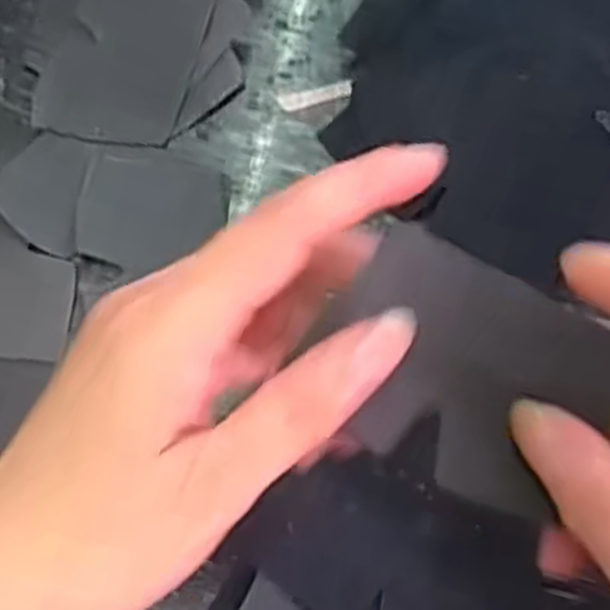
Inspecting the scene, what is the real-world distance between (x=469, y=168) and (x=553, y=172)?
29 millimetres

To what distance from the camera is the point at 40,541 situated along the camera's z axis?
189 mm

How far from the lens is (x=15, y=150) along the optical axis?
12.83 inches

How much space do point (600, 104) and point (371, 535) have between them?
16.4cm

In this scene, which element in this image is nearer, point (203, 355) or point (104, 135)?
point (203, 355)

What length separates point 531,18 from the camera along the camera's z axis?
0.31 m

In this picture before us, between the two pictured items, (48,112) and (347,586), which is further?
(48,112)

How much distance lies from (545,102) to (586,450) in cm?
14.7

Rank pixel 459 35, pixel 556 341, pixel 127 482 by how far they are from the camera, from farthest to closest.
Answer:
1. pixel 459 35
2. pixel 556 341
3. pixel 127 482

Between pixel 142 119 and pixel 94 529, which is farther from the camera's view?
pixel 142 119

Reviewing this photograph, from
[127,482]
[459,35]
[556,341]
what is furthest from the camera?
[459,35]

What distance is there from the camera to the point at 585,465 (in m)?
0.20

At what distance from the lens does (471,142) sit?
1.024 ft

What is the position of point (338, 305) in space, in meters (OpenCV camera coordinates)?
(0.008, 0.000, 0.216)

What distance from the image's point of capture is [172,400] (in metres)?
0.19

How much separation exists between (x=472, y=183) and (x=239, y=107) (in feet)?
0.31

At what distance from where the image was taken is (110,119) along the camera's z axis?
32.9cm

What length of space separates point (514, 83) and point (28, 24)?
191 millimetres

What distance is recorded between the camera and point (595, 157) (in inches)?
11.85

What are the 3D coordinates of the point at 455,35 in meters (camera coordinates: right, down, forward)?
(0.054, -0.096, 0.315)

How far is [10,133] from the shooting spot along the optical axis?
331mm

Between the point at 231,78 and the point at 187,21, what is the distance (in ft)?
0.09

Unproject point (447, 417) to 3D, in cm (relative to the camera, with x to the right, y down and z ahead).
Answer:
(3.6, 2.9, 22.0)
